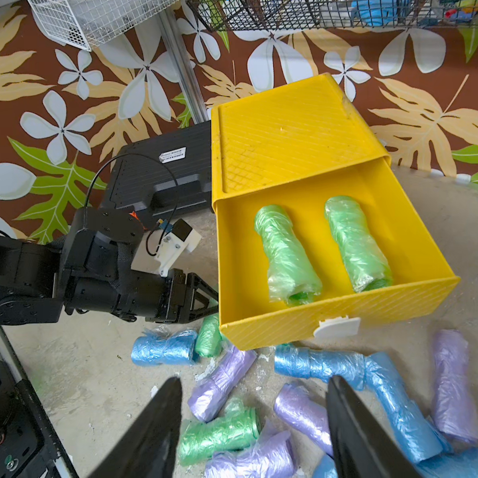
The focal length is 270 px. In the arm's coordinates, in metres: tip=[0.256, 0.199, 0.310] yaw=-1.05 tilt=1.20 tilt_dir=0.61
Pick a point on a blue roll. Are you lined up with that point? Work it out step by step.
Blue roll: pixel (300, 362)
Where the gripper would land, going straight down: (309, 462)
Offset right in the image ≈ 0.004 m
Offset up in the image ≈ 0.095 m
Image right, in the arm's axes = (cos(yaw), sin(yaw)) = (cos(-1.05), sin(-1.05)) = (0.498, -0.867)
Image up, in the arm's axes = (-sin(yaw), cos(yaw)) = (0.867, 0.498)
Move = offset right × image right + offset up × image up = 0.004 × (0.498, -0.867) + 0.095 × (0.867, 0.498) = (0.084, 0.044) m
Goal = tip + move = (0.256, 0.199) + (0.084, 0.044) = (0.340, 0.243) m
Distance to move = √(0.084² + 0.044²) = 0.095 m
Lined up (within 0.02 m)? 0.095 ≥ 0.02, so no
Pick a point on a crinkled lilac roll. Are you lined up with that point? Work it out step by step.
Crinkled lilac roll: pixel (210, 394)
Where the gripper would land, going straight down: (309, 462)
Offset right in the image ≈ -0.119 m
Offset up in the image ≈ 0.066 m
Image right, in the arm's axes = (cos(yaw), sin(yaw)) = (cos(-1.05), sin(-1.05)) = (0.498, -0.867)
Image up, in the arm's axes = (-sin(yaw), cos(yaw)) = (0.867, 0.498)
Move = offset right × image right + offset up × image up = -0.119 × (0.498, -0.867) + 0.066 × (0.867, 0.498) = (-0.002, 0.136) m
Goal = tip + move = (0.256, 0.199) + (-0.002, 0.136) = (0.254, 0.335) m
Distance to move = √((-0.002)² + 0.136²) = 0.136 m
Lined up (within 0.02 m)? 0.136 ≥ 0.02, so no
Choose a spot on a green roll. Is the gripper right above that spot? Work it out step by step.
Green roll: pixel (367, 266)
Where the gripper would land, going straight down: (309, 462)
Offset right in the image ≈ 0.080 m
Offset up in the image ≈ 0.120 m
Image right, in the arm's axes = (cos(yaw), sin(yaw)) = (cos(-1.05), sin(-1.05)) = (0.498, -0.867)
Image up, in the arm's axes = (-sin(yaw), cos(yaw)) = (0.867, 0.498)
Move = offset right × image right + offset up × image up = 0.080 × (0.498, -0.867) + 0.120 × (0.867, 0.498) = (0.144, -0.010) m
Goal = tip + move = (0.256, 0.199) + (0.144, -0.010) = (0.400, 0.189) m
Distance to move = √(0.144² + (-0.010)²) = 0.144 m
Lined up (within 0.02 m)? 0.144 ≥ 0.02, so no
